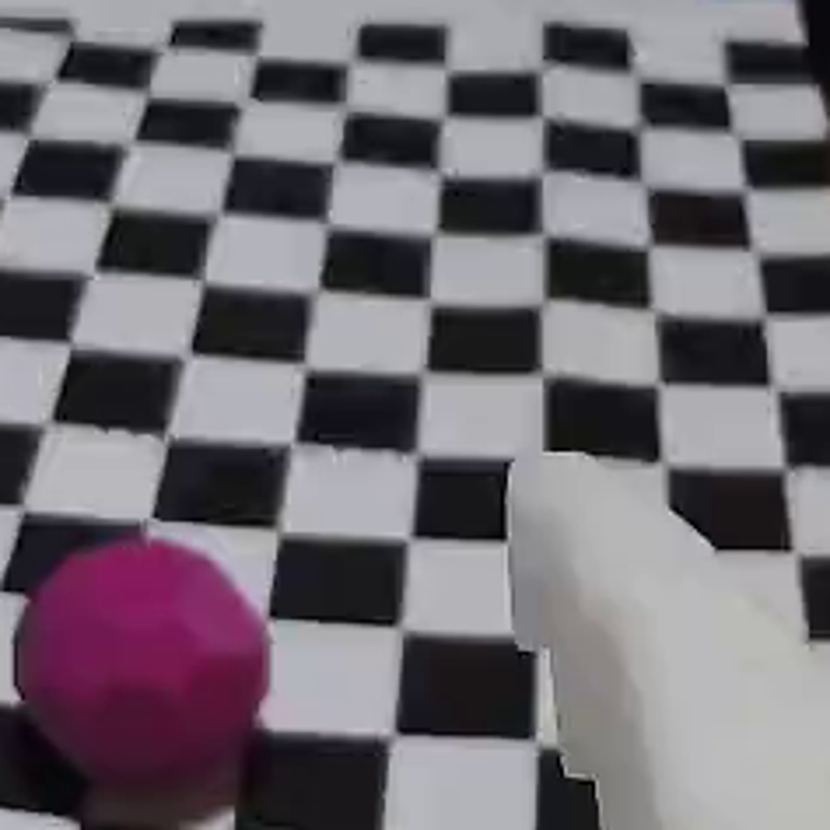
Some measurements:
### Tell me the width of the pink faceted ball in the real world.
Looks like 3.2 cm.

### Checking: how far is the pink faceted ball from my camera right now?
Its depth is about 23.1 cm.

